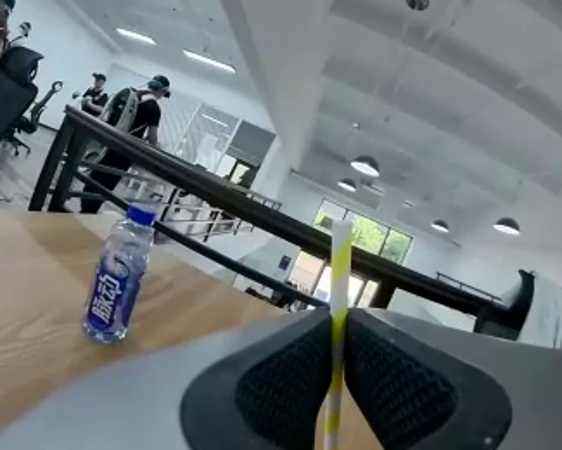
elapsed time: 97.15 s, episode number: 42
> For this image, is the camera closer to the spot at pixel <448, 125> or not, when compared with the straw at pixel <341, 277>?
no
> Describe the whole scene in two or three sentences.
The view is tilted and shows a large indoor space with white walls, a high white ceiling and hanging lamps. A plastic bottle stands on a wooden surface in front of a dark railing, and the dark gripper fingers are at the bottom. Beyond the railing there are people in dark clothes and caps, and windows with greenery outside.
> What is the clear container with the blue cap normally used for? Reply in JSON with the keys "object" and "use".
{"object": "plastic bottle", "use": "holding a drink"}
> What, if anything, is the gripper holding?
The gripper is holding a yellow-and-white striped straw.
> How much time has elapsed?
The elapsed time is 97.15 s.
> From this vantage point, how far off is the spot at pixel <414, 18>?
2.34 m
